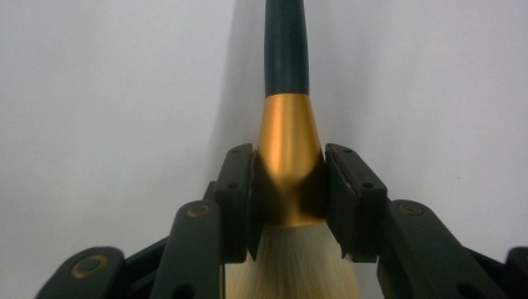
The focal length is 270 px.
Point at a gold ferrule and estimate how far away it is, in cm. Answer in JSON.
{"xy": [290, 170], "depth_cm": 8.3}
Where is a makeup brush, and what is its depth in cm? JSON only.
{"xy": [299, 269], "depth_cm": 7.8}
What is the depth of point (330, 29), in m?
0.127
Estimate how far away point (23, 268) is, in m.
0.110
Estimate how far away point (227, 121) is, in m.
0.121
